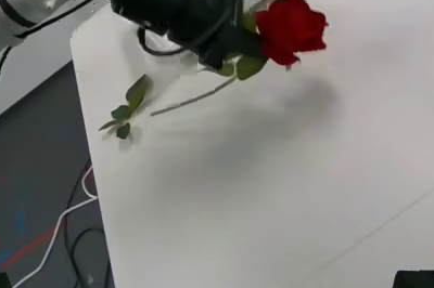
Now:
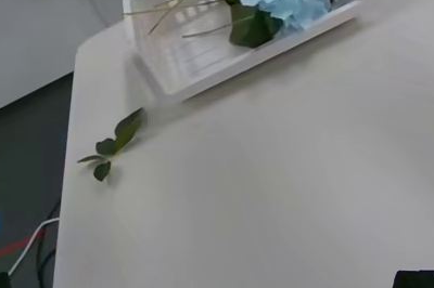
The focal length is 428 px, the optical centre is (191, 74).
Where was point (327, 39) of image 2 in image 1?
out of view
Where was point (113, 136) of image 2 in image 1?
[125, 103]
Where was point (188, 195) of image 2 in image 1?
[202, 133]
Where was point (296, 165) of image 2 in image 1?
[287, 88]
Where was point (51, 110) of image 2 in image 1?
[47, 109]
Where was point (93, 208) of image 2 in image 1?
[123, 162]
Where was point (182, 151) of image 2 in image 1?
[189, 100]
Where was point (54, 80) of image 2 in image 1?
[44, 80]
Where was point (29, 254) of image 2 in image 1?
[58, 243]
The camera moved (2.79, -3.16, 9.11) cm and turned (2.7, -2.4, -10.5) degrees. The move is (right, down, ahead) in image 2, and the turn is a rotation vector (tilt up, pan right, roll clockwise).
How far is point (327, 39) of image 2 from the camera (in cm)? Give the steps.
In image 1: out of view, so can't triangulate
Depth ≈ 65.8 cm
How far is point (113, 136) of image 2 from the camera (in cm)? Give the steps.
In image 1: (125, 103)
Lens distortion: small
Corrected for the turn = (125, 103) rotated by (-2.7, 2.4, 10.5) degrees = (137, 112)
Parallax in x = 137 − 113 = 24 px
Pixels from centre = 137 − 191 = -54 px
Depth = (focal length × move right − pixels from centre × move ahead) / parallax = (428 × 2.79 − (-54) × 9.11) / 24 = (1194.12 − (-491.94)) / 24 = 1686.06 / 24 = 70.3 cm
